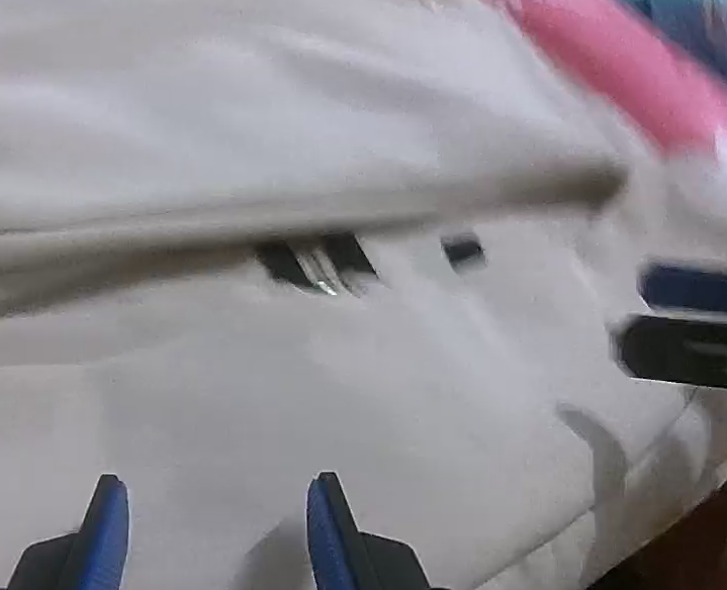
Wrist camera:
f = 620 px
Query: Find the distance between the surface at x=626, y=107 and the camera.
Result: approx. 431 mm
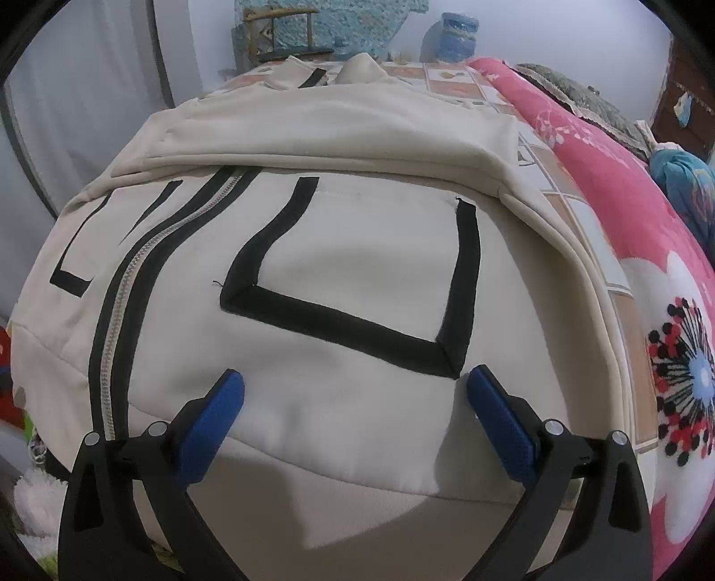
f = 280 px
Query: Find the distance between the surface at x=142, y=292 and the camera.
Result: approx. 116 mm
